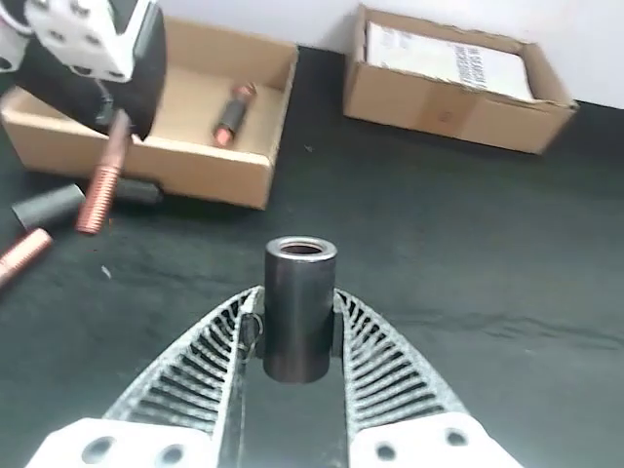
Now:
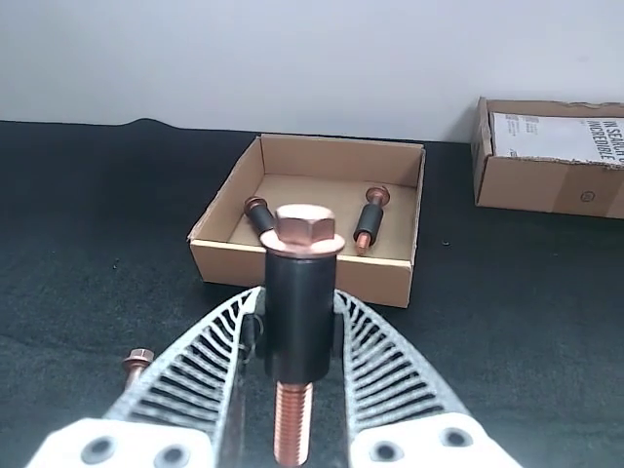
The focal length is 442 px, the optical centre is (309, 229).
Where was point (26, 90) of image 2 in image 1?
out of view
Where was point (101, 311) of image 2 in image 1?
out of view
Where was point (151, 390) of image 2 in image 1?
on the gripper
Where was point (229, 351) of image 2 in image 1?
on the gripper
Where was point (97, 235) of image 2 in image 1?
out of view
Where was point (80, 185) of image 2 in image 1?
out of view
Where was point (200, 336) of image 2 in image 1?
on the gripper
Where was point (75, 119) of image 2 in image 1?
out of view
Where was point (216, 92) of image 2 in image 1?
out of view
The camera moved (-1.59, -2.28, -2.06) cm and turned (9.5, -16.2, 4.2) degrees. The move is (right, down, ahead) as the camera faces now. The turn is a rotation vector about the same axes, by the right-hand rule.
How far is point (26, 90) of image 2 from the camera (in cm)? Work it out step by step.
In image 1: out of view, so can't triangulate
Estimated depth ≈ 62.7 cm
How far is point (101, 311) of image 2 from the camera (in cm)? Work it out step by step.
In image 1: out of view, so can't triangulate
Estimated depth ≈ 38.1 cm
